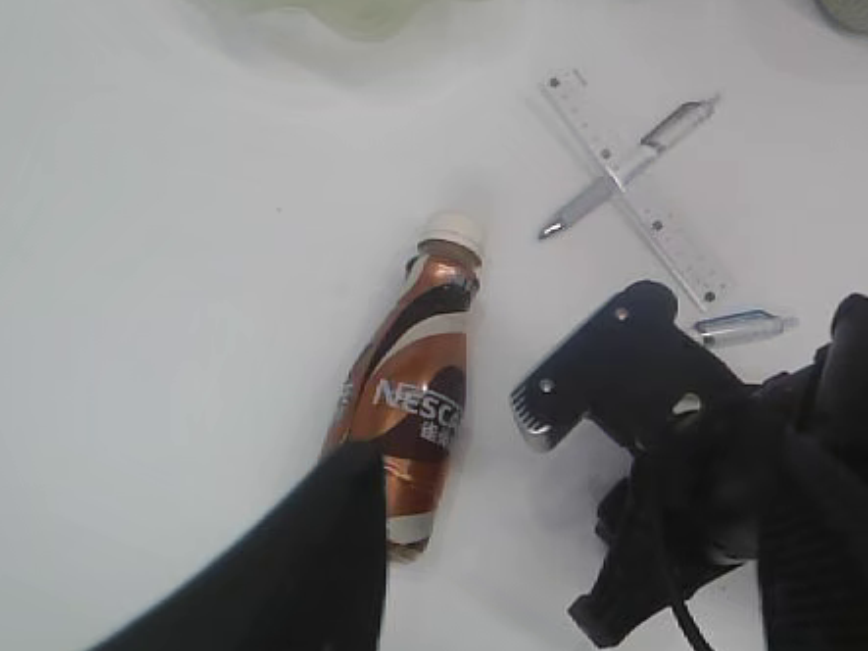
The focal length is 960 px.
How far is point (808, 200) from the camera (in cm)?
58.0
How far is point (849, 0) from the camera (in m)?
0.60
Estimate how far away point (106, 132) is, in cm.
49.8
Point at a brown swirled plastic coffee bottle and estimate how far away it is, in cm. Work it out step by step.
Location: (402, 402)
Opposite edges: (352, 367), (464, 397)
Span in pixels = sqrt((464 - 352)^2 + (397 - 367)^2) = 116 px
True span ≈ 5.3 cm
Distance from the camera = focal length * true span / span in pixels = 960 * 5.3 / 116 = 43.9 cm
